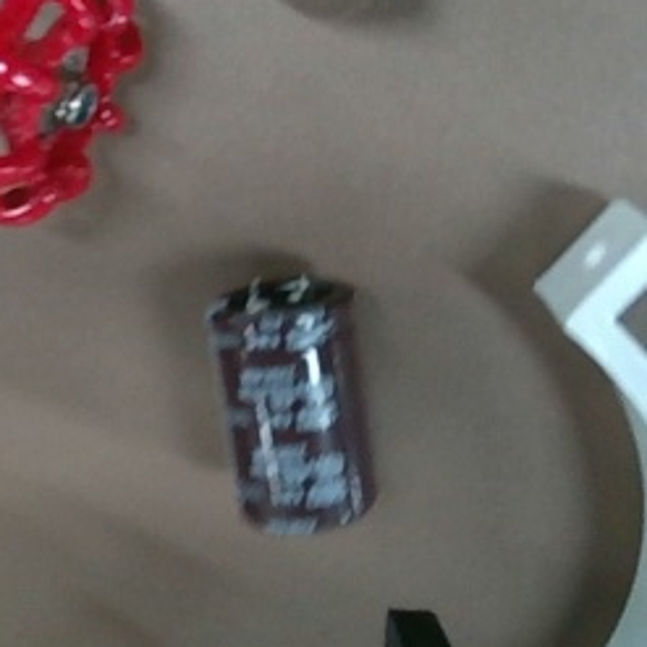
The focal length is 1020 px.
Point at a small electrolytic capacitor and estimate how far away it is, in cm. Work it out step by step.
Location: (289, 402)
Edges: (276, 278), (308, 533)
Size in pixels = sqrt((308 - 276)^2 + (533 - 278)^2) = 257 px
True size: about 5.3 cm
Distance = focal length * true size / size in pixels = 1020 * 5.3 / 257 = 21.0 cm
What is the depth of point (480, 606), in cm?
23.9
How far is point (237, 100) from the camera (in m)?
0.21
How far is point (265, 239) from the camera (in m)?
0.22
